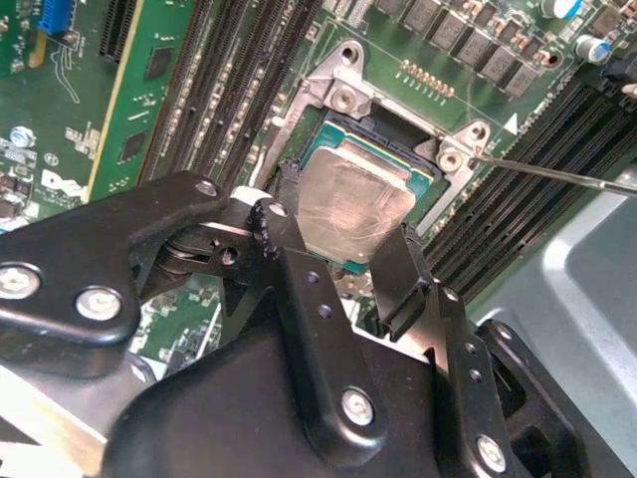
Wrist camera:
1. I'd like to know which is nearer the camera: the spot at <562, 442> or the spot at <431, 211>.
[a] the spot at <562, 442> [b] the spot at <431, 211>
a
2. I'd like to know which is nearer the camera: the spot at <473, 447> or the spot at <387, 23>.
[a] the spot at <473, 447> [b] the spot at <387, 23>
a
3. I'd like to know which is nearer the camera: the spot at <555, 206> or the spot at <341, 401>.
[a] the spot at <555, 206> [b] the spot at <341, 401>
b
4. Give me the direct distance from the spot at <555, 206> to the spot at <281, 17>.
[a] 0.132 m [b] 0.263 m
a
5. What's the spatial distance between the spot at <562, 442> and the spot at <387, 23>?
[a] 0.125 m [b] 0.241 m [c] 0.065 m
a
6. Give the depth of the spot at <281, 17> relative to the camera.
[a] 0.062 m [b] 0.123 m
b
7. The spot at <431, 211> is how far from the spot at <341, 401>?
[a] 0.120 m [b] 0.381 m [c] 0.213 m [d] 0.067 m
a
